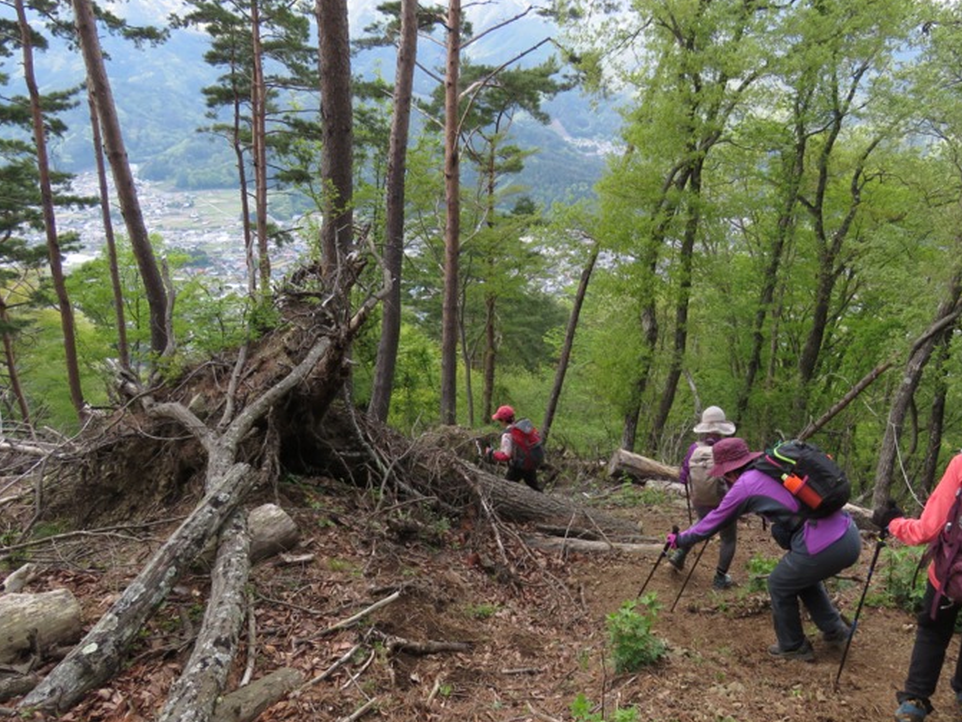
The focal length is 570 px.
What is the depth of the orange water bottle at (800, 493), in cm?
405.9
